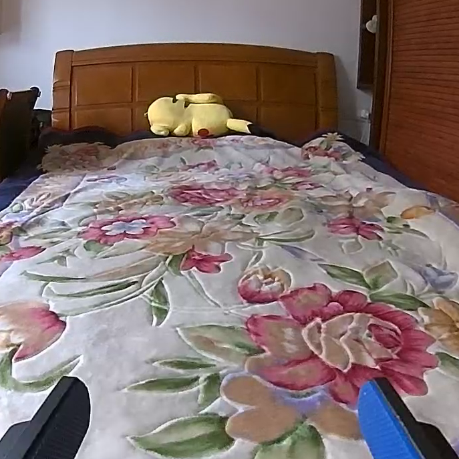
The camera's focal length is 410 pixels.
[request] Which of the yellow plush toy @ <186, 113> and the floral quilt @ <224, 291> is at the greater distance from the camera?
[A] the floral quilt [B] the yellow plush toy
[reply] B
[request] I need the actual distance from the floral quilt @ <224, 291> to the wooden headboard @ <283, 89>, not the on-screen one.
[A] 1.64 meters [B] 3.05 meters
[reply] A
[request] Depth estimate for the wooden headboard @ <283, 89>, please.
[A] 1.91 meters [B] 7.12 meters [C] 3.69 meters
[reply] A
[request] The length of the yellow plush toy @ <186, 113> is what?
[A] 0.23 meters [B] 0.14 meters [C] 0.38 meters
[reply] C
